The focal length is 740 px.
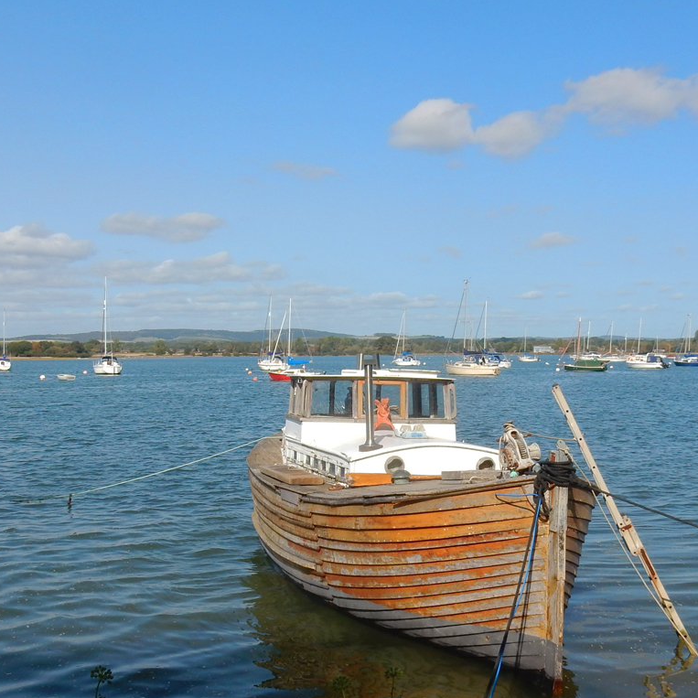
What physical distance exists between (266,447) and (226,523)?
2.17 meters

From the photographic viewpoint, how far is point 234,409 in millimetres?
47320

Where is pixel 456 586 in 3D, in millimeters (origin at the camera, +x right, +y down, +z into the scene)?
(1173, 2618, 8079)

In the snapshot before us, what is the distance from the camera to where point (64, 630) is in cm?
972

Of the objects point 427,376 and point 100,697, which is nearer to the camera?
point 100,697

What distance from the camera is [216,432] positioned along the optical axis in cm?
3407

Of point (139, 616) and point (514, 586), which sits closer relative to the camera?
point (514, 586)

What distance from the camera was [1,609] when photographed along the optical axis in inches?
411

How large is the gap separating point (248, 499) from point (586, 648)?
1090 centimetres

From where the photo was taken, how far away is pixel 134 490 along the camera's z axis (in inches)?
770

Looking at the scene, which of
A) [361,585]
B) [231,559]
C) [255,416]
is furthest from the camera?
[255,416]

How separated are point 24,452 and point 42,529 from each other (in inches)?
499

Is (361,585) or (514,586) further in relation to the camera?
(361,585)

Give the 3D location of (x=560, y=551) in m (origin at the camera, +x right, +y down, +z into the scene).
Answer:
(2.11, 2.03, 7.43)

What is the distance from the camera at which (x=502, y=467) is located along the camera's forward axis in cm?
889

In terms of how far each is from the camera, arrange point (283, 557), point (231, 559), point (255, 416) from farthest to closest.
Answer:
point (255, 416)
point (231, 559)
point (283, 557)

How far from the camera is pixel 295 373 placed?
12776 mm

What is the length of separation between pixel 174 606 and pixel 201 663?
2.12 meters

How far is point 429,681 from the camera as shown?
830 cm

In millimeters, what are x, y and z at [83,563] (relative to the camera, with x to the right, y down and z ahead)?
(-4747, 3836, 12875)

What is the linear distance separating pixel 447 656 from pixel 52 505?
12138 millimetres

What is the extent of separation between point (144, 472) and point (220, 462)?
9.12ft

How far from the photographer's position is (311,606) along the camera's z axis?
10.7 metres
